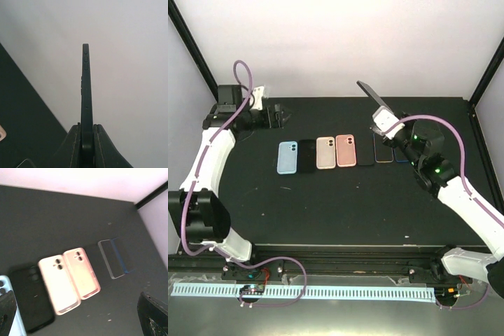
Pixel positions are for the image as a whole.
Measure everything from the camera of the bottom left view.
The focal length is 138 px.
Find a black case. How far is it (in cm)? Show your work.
Position in the image: (31, 297)
Endpoints: (22, 268), (42, 327)
Size in pixels = sqrt((42 - 22)**2 + (327 - 268)**2) = 62 px
Physical size ~ 14.5 cm
Distance from the camera = focal length * physical size / size in pixels = 138 * 14.5 / 62 = 32.3 cm
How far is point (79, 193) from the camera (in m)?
0.561
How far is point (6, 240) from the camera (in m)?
0.345
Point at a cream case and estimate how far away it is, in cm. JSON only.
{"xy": [58, 287], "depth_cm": 36.7}
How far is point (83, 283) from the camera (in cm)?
41.4
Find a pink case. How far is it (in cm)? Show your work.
Position in the image: (81, 273)
Endpoints: (72, 249), (92, 295)
Size in pixels = sqrt((92 - 72)**2 + (295 - 249)**2) = 50 px
Physical size ~ 15.3 cm
Distance from the camera = focal length * physical size / size in pixels = 138 * 15.3 / 50 = 42.2 cm
